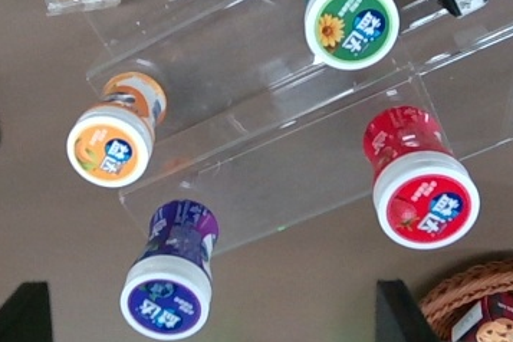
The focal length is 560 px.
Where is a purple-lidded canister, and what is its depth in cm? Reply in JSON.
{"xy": [170, 275], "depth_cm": 33.0}
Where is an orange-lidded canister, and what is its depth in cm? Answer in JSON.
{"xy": [112, 141], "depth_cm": 36.5}
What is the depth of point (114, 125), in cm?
36.0
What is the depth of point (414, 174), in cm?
29.2
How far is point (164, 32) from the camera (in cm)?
50.8
